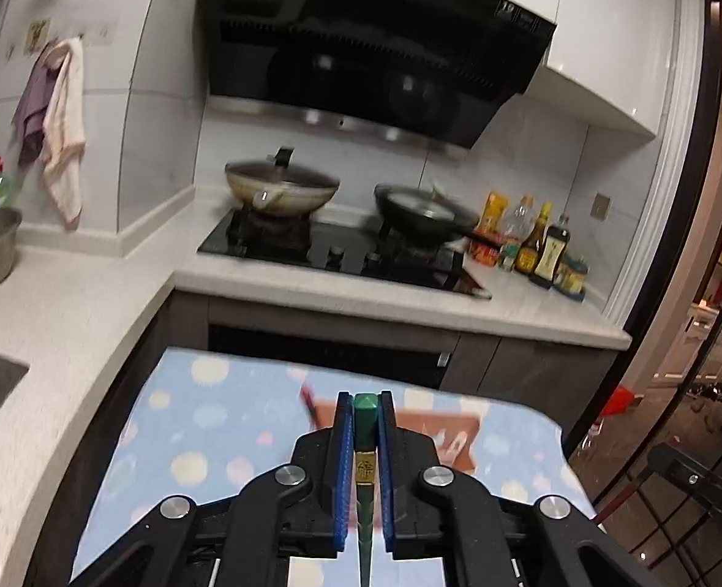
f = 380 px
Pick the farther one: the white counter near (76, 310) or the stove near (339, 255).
the stove

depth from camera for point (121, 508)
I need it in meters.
0.299 meters

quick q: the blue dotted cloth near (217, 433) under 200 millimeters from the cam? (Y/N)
N

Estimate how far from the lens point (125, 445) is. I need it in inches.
14.9 inches

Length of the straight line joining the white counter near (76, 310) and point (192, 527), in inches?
24.3 inches

